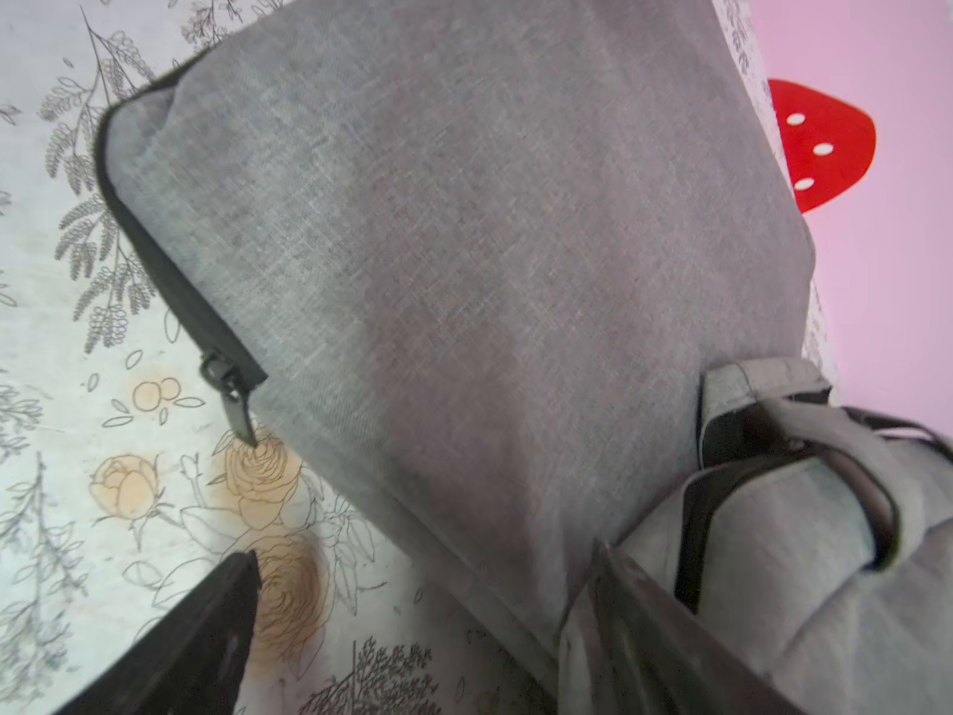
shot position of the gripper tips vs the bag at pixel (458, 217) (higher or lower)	lower
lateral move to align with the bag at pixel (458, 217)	right: 1 centimeter
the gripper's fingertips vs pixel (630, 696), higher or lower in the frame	higher
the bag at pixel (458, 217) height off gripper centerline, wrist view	up: 7 centimeters
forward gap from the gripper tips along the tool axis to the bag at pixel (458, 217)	7 centimeters
